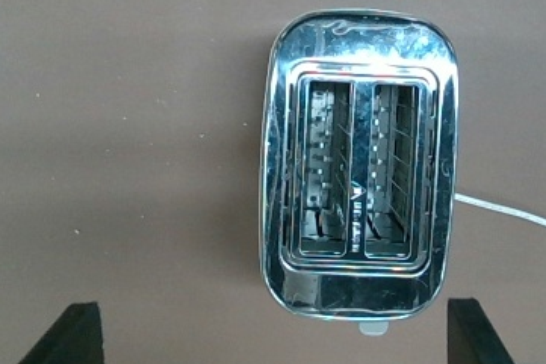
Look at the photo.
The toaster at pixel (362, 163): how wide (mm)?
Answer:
154 mm
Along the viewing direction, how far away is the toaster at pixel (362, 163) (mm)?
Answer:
468 mm
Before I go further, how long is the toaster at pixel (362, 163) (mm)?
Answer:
247 mm
